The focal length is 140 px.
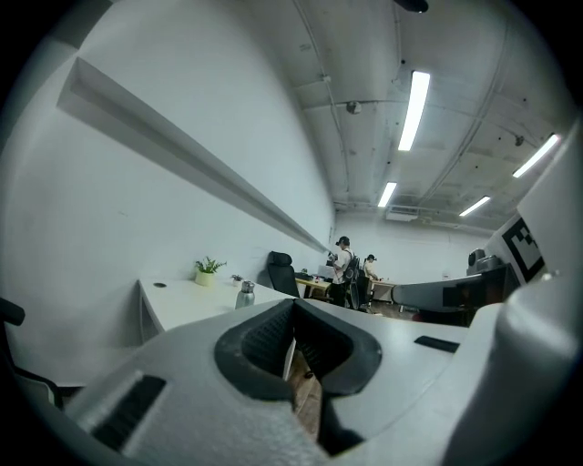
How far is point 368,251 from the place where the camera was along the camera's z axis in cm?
423.4

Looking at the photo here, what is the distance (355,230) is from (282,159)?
13.433 ft

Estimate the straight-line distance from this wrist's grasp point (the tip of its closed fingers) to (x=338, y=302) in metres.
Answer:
2.497

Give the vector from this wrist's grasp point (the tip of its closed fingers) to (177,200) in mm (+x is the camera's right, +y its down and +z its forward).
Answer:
(-629, -228, 515)

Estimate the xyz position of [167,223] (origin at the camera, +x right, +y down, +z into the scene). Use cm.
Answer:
(-65.2, -4.7, 58.8)

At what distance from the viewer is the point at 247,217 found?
1.160 metres

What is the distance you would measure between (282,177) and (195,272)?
1.117 meters

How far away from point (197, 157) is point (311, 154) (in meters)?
1.865

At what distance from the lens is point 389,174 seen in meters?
2.825

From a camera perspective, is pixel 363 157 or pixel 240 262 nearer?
pixel 240 262

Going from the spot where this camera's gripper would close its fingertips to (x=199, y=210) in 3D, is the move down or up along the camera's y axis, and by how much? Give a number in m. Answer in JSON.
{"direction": "up", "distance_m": 0.188}

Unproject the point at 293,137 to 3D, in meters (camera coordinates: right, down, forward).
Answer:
(0.043, -1.119, 1.441)

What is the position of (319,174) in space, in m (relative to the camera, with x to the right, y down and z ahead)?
(0.566, -1.131, 2.530)

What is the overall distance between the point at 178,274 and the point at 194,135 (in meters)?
0.762

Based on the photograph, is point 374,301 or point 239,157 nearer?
point 239,157

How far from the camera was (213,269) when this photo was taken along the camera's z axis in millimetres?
809

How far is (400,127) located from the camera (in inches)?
64.49

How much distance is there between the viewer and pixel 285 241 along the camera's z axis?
187.7cm

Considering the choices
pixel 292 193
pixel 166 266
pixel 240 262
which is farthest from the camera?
pixel 292 193

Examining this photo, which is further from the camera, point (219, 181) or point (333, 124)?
point (333, 124)

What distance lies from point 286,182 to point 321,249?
2.869 meters

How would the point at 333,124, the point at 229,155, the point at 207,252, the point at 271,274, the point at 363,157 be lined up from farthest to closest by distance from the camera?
the point at 363,157 → the point at 333,124 → the point at 271,274 → the point at 207,252 → the point at 229,155

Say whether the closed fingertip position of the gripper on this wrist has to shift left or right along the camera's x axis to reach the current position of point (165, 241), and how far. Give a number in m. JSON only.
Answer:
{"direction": "left", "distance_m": 0.672}

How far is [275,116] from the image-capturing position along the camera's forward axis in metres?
1.057

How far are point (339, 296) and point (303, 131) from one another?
8.663 ft

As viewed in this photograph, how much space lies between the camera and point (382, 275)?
12.765 feet

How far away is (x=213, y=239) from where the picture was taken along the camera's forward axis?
0.879 metres
